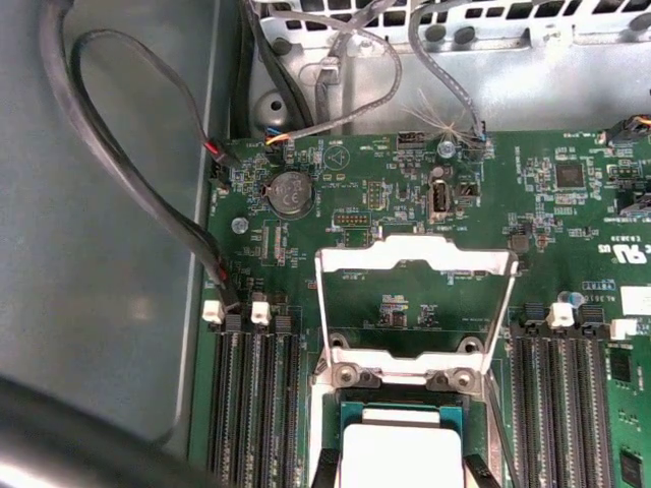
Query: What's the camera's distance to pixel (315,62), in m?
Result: Approx. 0.219 m.
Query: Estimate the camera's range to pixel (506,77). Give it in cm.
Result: Approx. 20.2 cm.
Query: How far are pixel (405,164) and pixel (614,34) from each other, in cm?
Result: Approx. 13.0 cm.
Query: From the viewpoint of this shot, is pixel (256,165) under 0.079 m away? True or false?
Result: False.
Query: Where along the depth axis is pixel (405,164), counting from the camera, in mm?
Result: Approx. 184 mm.
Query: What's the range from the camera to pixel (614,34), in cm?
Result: Approx. 20.0 cm.
